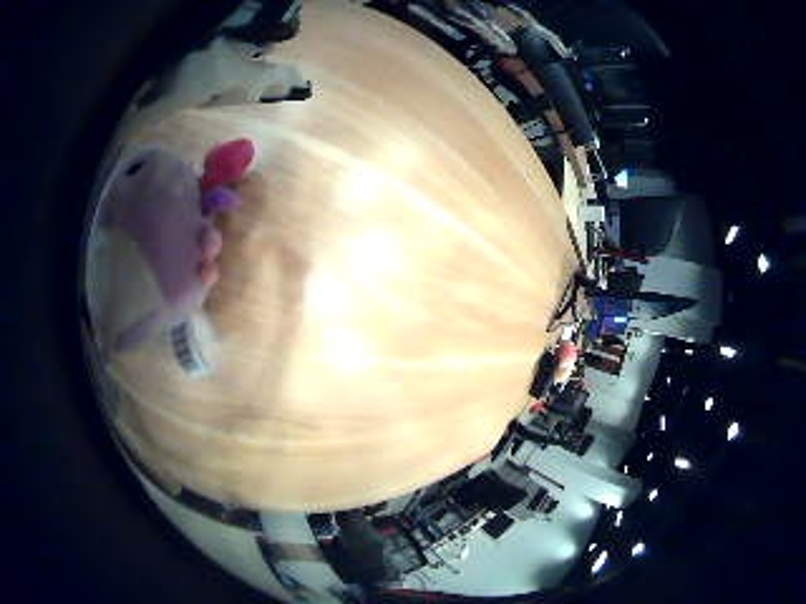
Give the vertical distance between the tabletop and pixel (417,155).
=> around 0 mm
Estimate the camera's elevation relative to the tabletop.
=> around 154 mm
